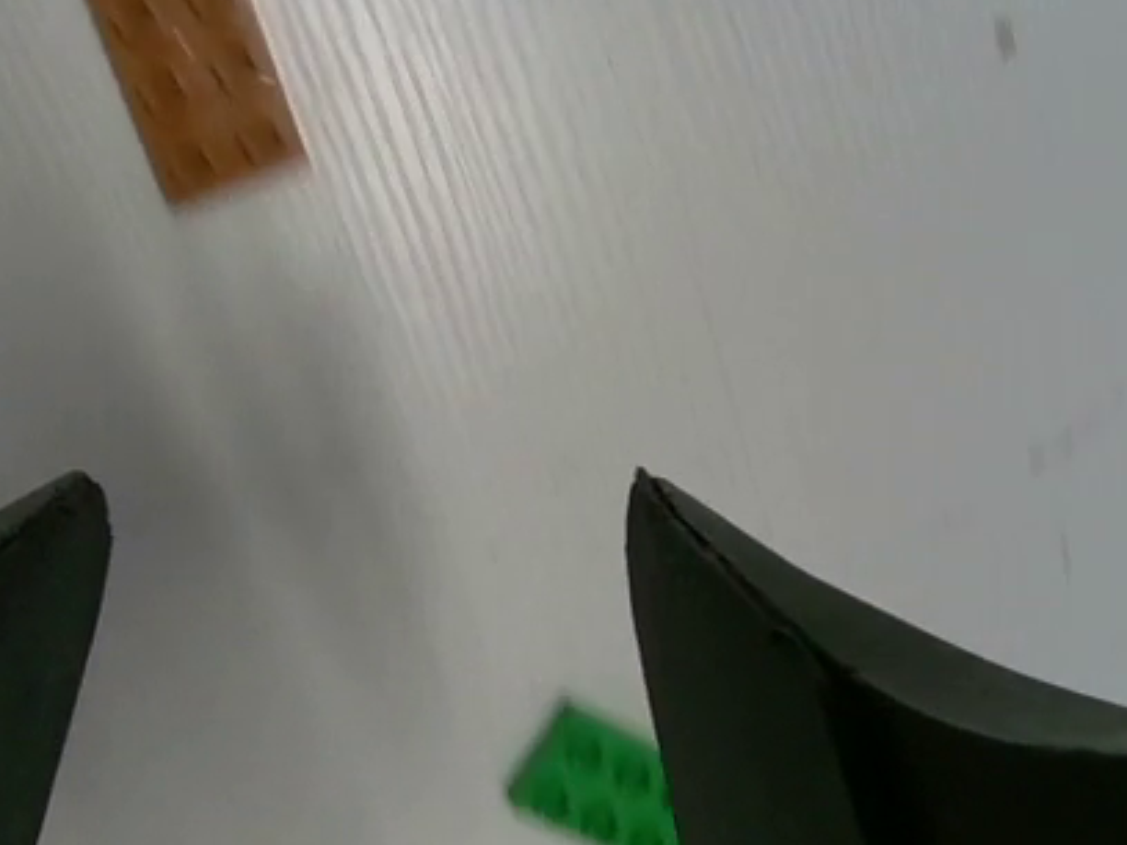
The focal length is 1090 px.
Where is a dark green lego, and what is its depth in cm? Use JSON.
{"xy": [589, 780], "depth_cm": 28.4}
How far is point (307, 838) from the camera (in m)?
0.283
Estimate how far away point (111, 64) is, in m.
0.232
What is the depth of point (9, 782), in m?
0.114
